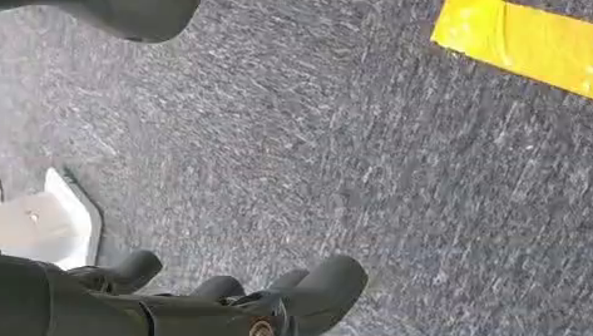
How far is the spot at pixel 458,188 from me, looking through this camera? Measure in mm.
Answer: 626 millimeters
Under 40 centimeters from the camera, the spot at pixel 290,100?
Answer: no
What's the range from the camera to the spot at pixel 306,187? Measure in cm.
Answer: 77.1 centimeters
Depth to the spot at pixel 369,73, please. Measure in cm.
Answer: 69.3 centimeters
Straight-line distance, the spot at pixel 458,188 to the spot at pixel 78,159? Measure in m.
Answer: 0.932 meters
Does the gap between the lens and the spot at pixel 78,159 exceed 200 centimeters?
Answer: no
